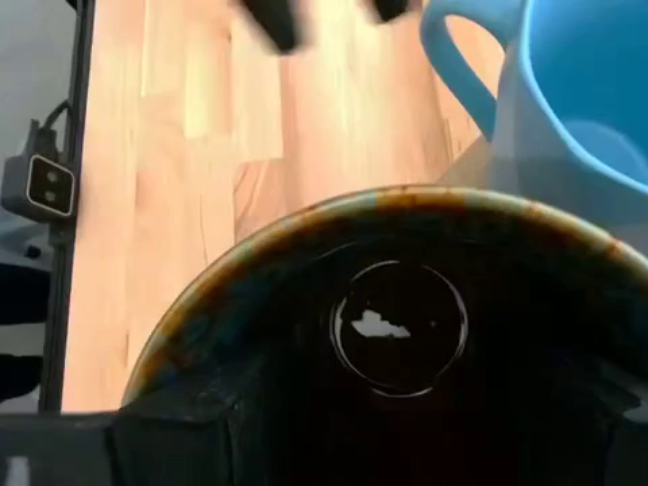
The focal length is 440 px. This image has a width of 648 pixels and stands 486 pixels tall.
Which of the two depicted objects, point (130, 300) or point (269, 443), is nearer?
point (269, 443)

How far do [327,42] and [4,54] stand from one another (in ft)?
5.63

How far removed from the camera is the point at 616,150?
0.17 m

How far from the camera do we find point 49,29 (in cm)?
160.1

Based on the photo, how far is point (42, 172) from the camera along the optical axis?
37.8 cm

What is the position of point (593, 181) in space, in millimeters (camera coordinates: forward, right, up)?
(98, 63, 14)

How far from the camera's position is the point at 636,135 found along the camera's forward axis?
16.8 cm

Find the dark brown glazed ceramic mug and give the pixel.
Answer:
(412, 324)

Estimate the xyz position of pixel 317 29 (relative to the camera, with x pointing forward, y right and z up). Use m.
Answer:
(0.411, -0.005, 0.201)

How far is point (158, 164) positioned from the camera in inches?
15.94

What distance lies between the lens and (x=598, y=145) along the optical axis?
17.6 centimetres

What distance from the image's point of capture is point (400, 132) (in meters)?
0.37

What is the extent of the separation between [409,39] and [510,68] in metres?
0.31

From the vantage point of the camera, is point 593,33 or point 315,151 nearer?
point 593,33

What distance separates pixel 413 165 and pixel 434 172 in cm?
1.8

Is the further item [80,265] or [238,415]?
[80,265]

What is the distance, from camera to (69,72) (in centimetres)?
45.5

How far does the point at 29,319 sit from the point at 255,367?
3.875ft
